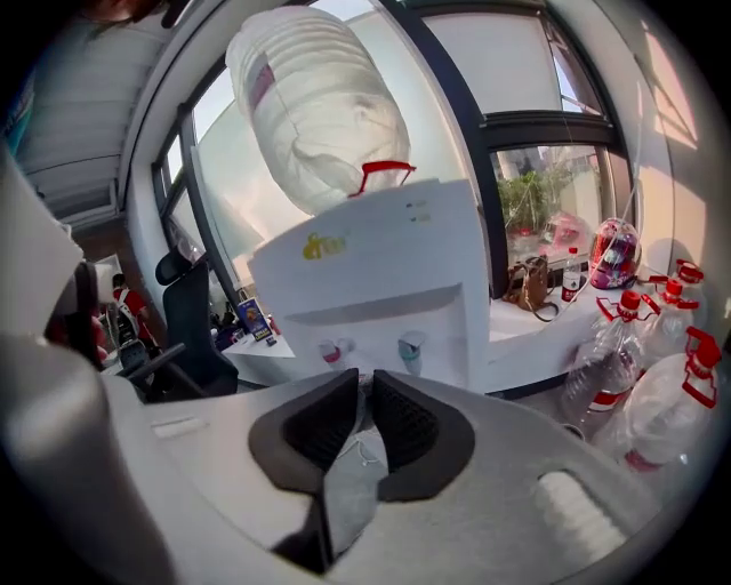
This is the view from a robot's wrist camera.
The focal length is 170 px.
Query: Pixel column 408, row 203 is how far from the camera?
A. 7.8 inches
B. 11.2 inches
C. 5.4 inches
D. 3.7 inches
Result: C
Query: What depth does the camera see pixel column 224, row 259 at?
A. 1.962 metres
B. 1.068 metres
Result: B
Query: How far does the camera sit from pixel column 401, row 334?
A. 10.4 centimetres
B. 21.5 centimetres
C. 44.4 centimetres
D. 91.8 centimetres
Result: B
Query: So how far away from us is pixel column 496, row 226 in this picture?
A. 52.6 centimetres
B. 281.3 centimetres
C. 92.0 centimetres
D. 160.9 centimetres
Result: A
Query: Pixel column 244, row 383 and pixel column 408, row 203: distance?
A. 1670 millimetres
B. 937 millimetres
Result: A
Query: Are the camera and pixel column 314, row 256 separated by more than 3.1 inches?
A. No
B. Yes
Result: B
